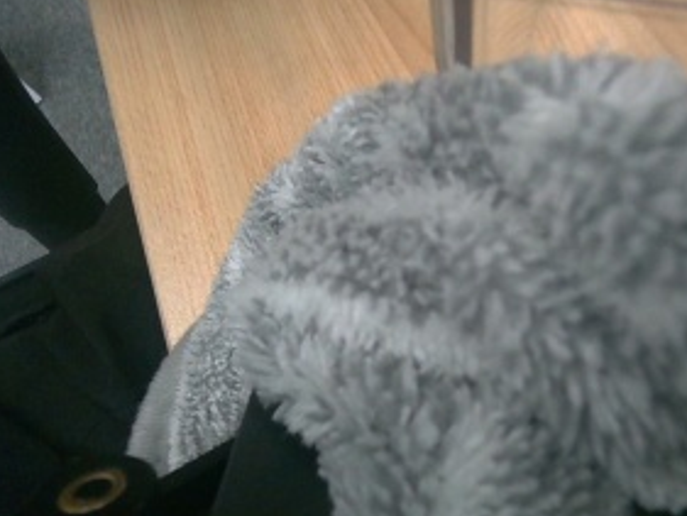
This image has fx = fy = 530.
Measured from the camera, pixel (189,1) sits behind pixel (512,211) by 0.116 m.
The scene depth at the grey fluffy cloth located at (575,306) is 0.060 m.
The distance between the camera and pixel (167,213) comes out to 0.154 m.
